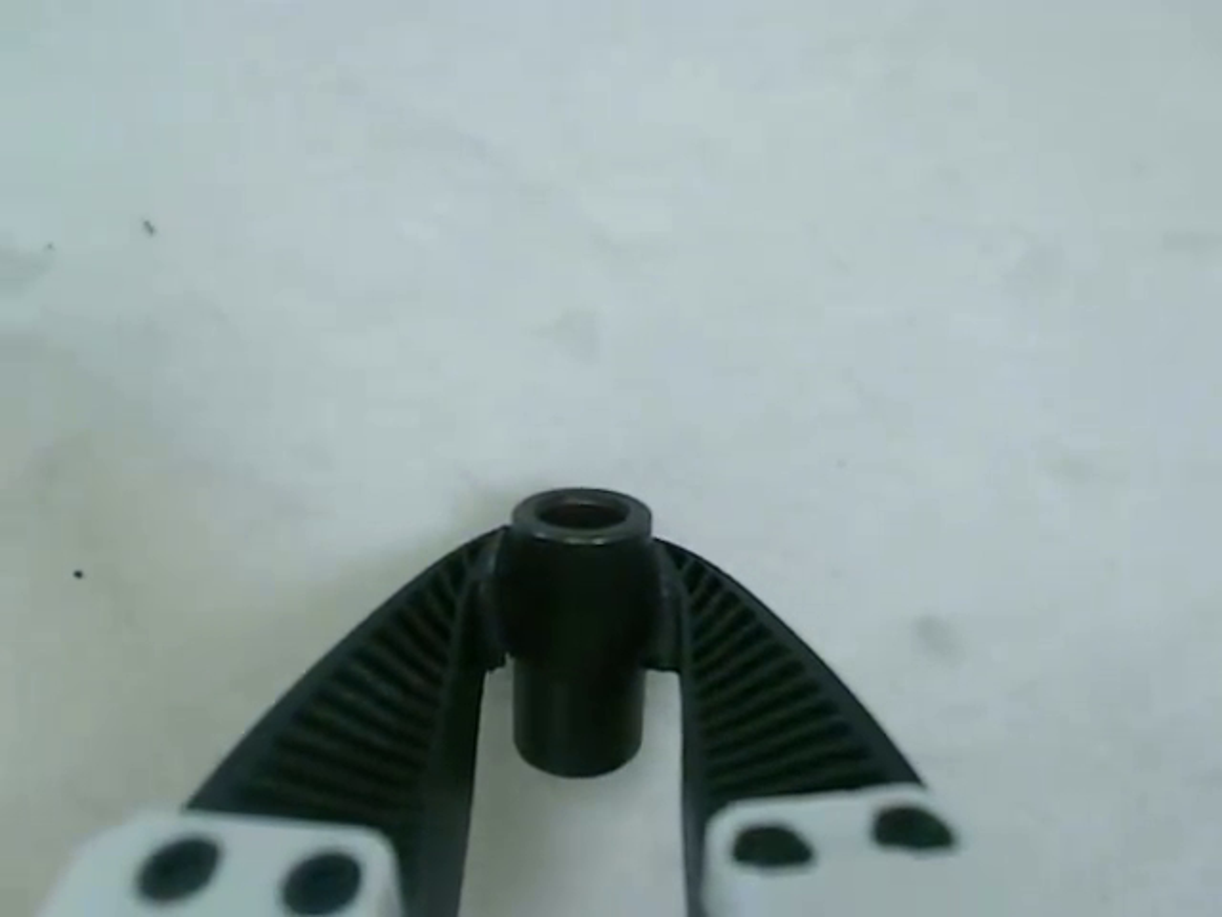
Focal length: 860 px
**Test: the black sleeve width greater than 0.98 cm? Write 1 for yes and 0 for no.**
1

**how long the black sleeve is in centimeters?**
approx. 4 cm

